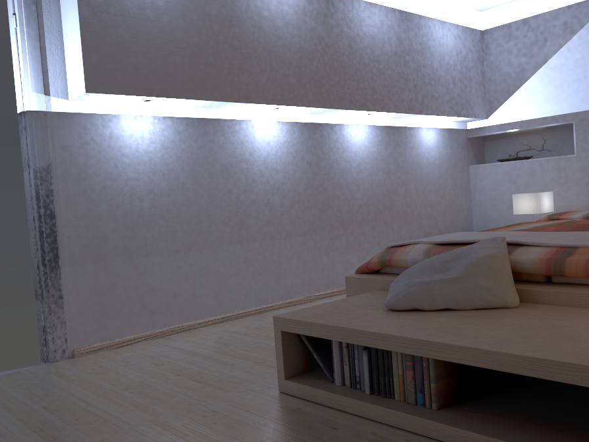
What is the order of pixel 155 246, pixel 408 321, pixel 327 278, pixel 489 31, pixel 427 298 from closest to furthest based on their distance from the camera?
1. pixel 408 321
2. pixel 427 298
3. pixel 155 246
4. pixel 327 278
5. pixel 489 31

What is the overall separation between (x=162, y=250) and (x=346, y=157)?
5.71ft

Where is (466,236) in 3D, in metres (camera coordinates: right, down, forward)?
(0.84, 0.07, 2.84)

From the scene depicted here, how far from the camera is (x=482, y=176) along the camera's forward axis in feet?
18.4

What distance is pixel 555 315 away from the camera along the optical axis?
1.94 m

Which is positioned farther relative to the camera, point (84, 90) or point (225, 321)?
point (225, 321)

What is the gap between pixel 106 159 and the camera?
3271 millimetres

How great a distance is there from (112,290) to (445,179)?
3345 millimetres

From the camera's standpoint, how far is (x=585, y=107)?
486 cm

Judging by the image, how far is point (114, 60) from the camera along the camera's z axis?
3.08 m

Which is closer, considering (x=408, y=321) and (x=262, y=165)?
(x=408, y=321)

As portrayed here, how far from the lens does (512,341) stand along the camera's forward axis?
1.67m

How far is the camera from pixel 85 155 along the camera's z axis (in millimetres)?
3195

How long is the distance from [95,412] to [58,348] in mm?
952

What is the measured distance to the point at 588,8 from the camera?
478 cm

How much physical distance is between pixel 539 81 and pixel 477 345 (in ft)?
13.6

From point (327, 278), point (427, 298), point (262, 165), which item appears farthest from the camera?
point (327, 278)

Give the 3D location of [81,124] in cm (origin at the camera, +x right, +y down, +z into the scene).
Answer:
(-116, -52, 318)

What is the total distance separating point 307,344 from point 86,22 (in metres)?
1.99

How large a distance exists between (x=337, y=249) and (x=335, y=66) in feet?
4.47

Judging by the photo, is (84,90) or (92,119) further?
(92,119)

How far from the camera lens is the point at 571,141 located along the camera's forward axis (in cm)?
526

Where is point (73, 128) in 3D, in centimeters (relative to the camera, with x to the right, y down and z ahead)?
(-119, -50, 315)
